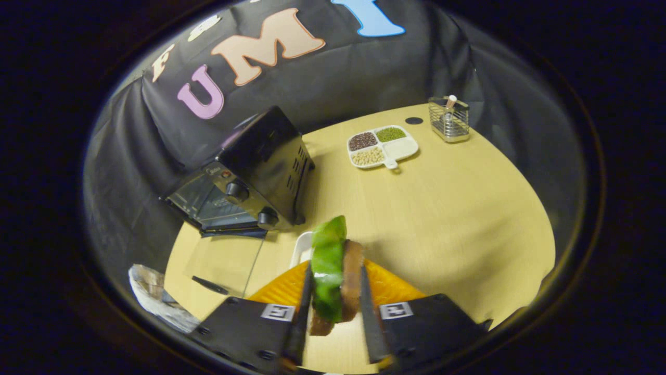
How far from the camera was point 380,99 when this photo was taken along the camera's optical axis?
0.50 meters

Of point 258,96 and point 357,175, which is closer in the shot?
point 357,175

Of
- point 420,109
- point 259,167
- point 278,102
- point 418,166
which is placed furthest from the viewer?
point 278,102

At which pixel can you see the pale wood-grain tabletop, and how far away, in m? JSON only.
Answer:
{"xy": [458, 219], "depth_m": 0.213}

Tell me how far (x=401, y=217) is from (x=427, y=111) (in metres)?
0.42

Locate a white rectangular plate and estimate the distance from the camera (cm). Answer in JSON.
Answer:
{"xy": [303, 249], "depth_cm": 23.8}

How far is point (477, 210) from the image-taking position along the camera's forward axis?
205 millimetres

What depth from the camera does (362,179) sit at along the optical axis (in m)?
0.33

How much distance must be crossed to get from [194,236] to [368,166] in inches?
23.85

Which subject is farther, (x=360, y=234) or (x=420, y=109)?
(x=420, y=109)

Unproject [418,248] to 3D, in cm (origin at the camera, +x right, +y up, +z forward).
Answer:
(11.6, -8.9, 21.3)

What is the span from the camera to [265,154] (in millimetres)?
254

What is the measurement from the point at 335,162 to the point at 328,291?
332 mm

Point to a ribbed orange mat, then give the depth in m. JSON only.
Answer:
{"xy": [387, 286], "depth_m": 0.092}

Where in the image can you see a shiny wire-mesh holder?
(449, 120)

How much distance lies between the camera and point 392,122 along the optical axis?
43.7 centimetres

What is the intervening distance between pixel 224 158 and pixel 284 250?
206 mm

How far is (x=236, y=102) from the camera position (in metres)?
0.51

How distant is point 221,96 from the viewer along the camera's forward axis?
0.47 meters

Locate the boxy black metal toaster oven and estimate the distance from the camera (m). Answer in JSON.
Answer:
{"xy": [255, 172], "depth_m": 0.224}

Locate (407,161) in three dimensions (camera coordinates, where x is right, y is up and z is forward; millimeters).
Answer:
(138, 74, 311)

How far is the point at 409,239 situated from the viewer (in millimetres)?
226
